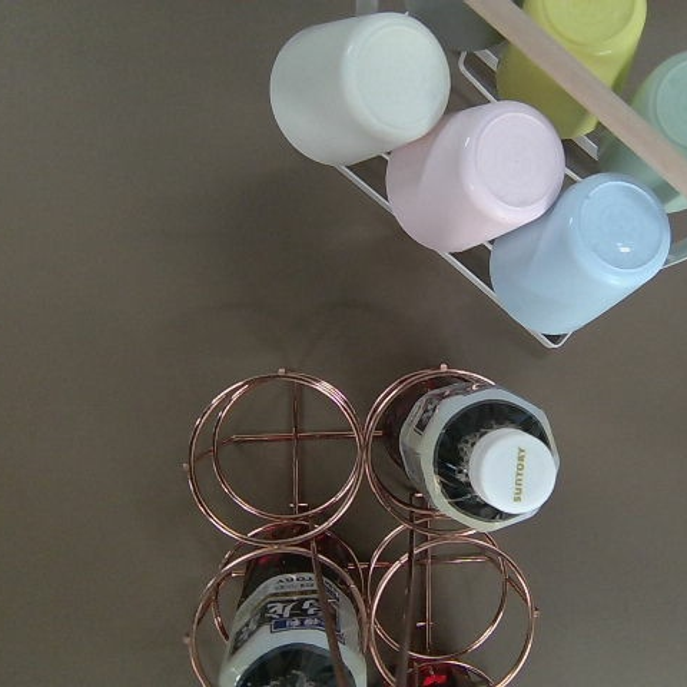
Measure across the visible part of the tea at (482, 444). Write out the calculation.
Actual size ≈ 6.0 cm
Edges: (448, 515), (509, 392)
Size in pixels = √((509 - 448)² + (515 - 392)²) = 137 px
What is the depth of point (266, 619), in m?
0.309
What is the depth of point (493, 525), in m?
0.286
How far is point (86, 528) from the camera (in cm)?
42.8
